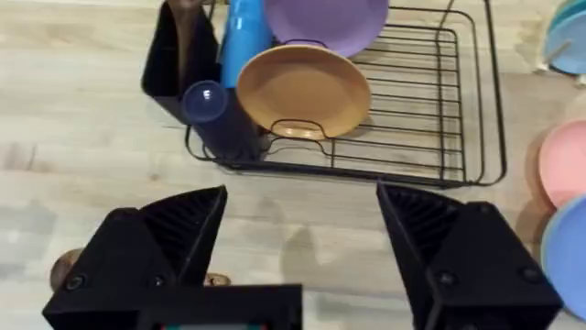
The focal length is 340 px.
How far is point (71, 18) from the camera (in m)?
0.607
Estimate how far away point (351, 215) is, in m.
0.488
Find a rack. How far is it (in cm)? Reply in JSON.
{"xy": [430, 137], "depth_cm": 52.0}
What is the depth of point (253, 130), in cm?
44.3
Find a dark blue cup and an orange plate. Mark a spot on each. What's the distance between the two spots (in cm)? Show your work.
Dark blue cup: pixel (215, 115), depth: about 36.1 cm
Orange plate: pixel (302, 92), depth: about 45.1 cm
Gap in the image plane: about 10.5 cm
Depth gap = 45.1 - 36.1 = 9.0 cm
Distance = sqrt(gap in the image plane^2 + depth gap^2) = sqrt(10.5^2 + 9.0^2) = 13.8 cm
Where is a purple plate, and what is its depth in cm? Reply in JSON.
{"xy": [330, 18], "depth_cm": 49.5}
